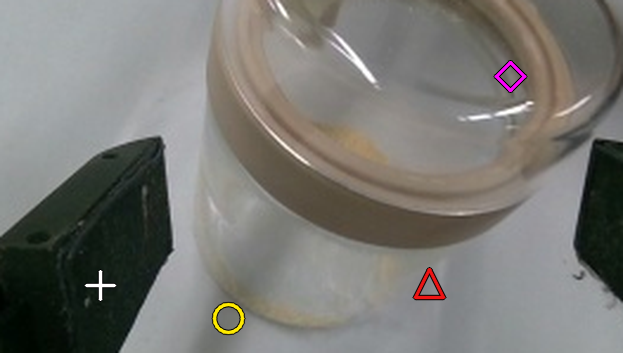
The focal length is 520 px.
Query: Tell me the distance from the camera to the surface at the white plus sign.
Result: Depth: 3.0 in.
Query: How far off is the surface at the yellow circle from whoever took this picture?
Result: Roughly 6.6 in.
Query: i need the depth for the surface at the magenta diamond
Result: I'd estimate 4.8 in.
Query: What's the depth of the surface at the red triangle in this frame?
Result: About 7.5 in.
